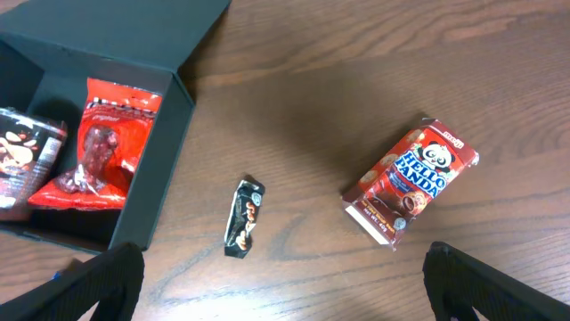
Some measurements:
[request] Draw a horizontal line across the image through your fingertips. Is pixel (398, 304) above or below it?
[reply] In the image, pixel (398, 304) is below the fingertips.
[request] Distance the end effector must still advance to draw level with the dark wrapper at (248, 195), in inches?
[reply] 7.9 in.
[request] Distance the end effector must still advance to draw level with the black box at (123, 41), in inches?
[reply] 9.7 in.
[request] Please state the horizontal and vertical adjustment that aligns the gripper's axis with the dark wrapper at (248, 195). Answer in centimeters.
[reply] Move the gripper 3.9 cm to the left and 9.7 cm down.
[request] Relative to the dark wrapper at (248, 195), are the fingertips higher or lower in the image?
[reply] The fingertips are lower in the image.
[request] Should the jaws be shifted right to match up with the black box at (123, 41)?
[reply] no
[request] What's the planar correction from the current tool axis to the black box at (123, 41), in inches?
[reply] The sideways and vertical offset from the gripper's axis to the black box at (123, 41) is 6.5 in to the left and 2.3 in up.
